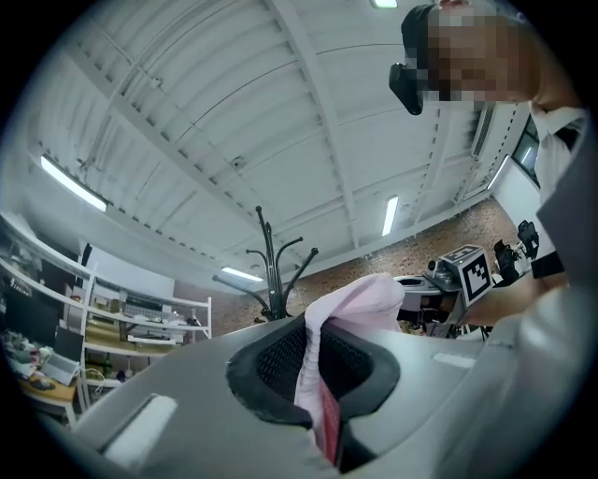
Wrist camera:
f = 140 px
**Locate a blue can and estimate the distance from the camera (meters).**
Not in frame.

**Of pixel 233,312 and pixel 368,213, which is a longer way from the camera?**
pixel 233,312

